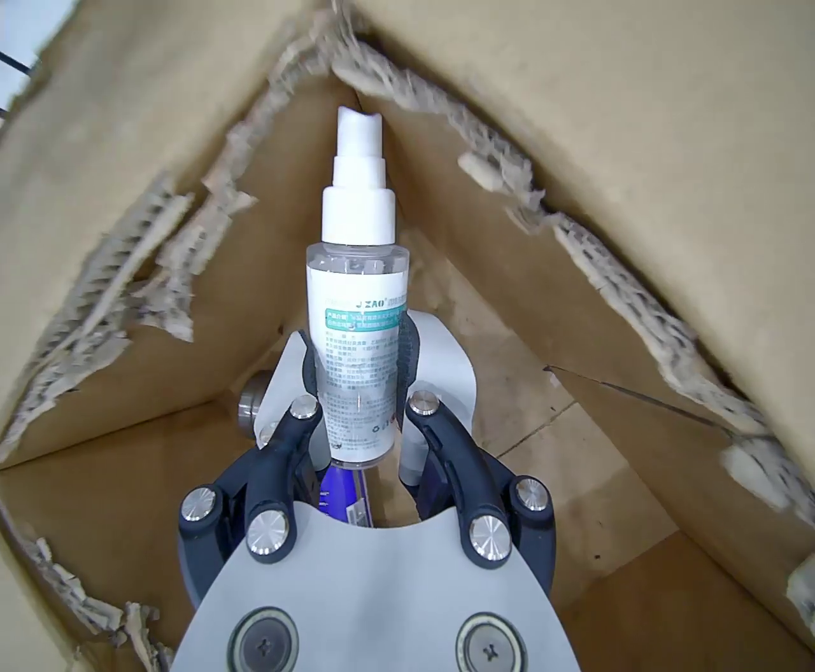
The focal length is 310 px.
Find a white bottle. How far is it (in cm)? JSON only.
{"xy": [354, 272], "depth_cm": 9.8}
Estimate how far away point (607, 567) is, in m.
0.181
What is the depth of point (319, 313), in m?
0.108
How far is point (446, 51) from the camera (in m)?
0.063
